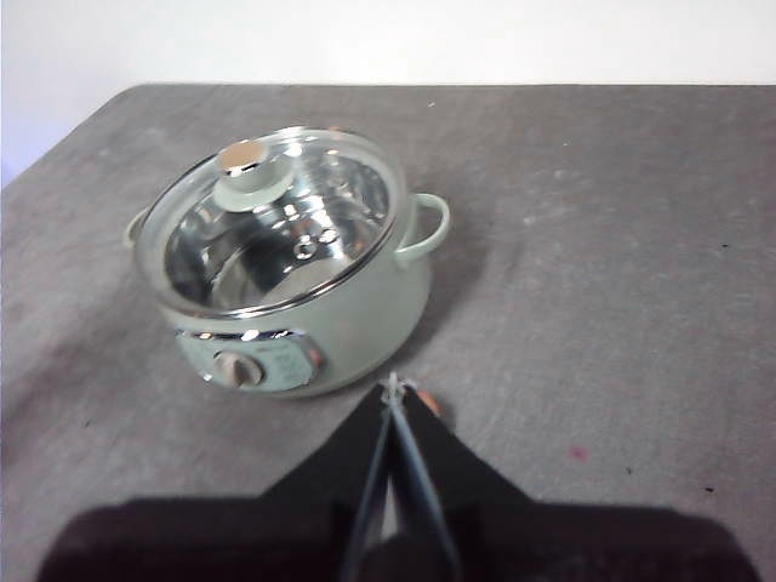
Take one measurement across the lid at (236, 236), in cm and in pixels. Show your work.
True span ≈ 22.9 cm
Edges: (146, 279), (395, 162)
Apparent span = √((395 - 146)² + (279 - 162)²) = 275 px
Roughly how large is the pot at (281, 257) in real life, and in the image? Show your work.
True span ≈ 22.9 cm
Edges: (172, 325), (421, 194)
Apparent span = √((421 - 172)² + (325 - 194)²) = 281 px
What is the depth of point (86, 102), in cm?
109.9
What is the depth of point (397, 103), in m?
0.807
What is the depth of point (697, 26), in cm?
63.5
